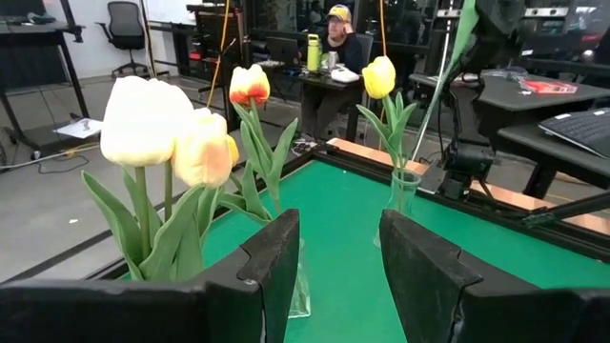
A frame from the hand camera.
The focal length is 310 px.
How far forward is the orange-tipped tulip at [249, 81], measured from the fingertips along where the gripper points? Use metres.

About 0.237 metres along the axis.

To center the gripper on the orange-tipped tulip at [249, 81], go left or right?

Easy: left.

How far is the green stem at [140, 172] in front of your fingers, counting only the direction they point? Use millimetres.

57 millimetres more.

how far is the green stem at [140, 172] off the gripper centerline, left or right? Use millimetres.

Around 100 millimetres to the left.

